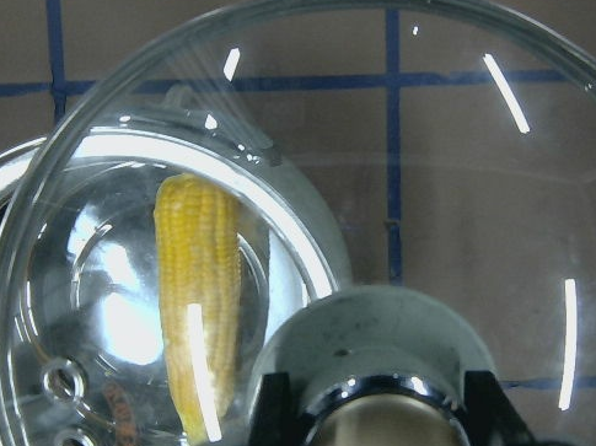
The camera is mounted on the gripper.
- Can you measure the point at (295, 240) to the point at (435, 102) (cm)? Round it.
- about 18cm
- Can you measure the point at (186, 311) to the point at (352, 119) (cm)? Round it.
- about 18cm
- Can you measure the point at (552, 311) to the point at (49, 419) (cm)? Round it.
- about 36cm
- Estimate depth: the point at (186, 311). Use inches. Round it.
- about 12in
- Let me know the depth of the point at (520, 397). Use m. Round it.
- about 0.44m
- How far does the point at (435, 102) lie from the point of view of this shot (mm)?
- about 402mm
